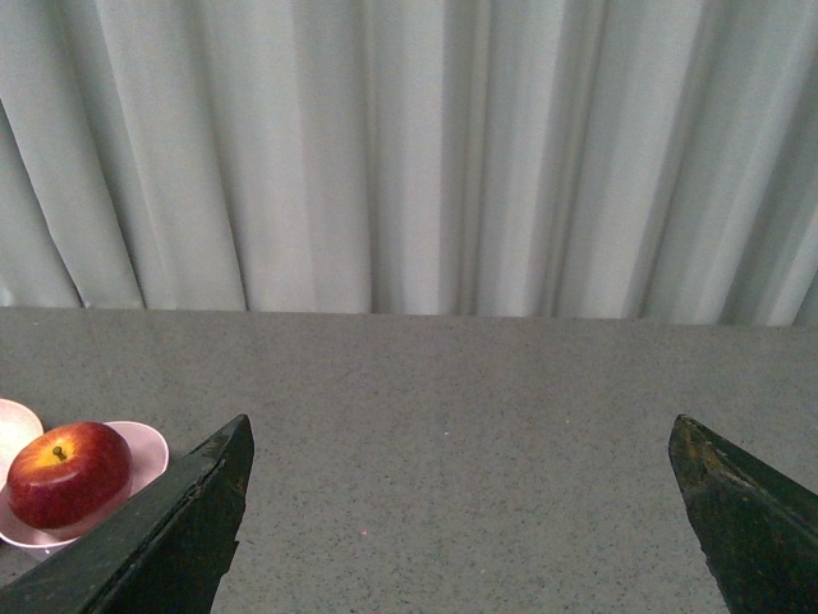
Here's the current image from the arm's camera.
**Is the apple at (x=68, y=475) at a distance of less than 51 cm from the tips of the gripper fingers? Return JSON.**
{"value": true}

**How much must you move, and which ways, to put your fingers on the bowl at (x=145, y=450)? [cm] Roughly is fine. Return JSON. Count right and down and forward as positive.**
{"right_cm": -24, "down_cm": 25, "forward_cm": 24}

